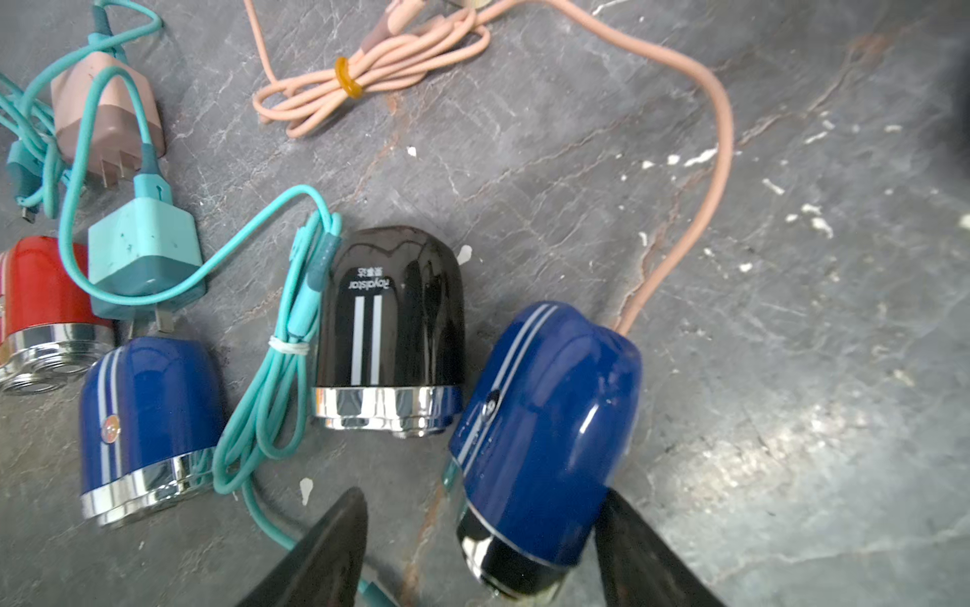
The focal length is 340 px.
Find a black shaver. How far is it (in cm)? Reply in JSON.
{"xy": [391, 332], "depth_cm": 11.3}
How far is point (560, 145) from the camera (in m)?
0.140
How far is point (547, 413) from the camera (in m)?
0.084
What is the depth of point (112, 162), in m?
0.187
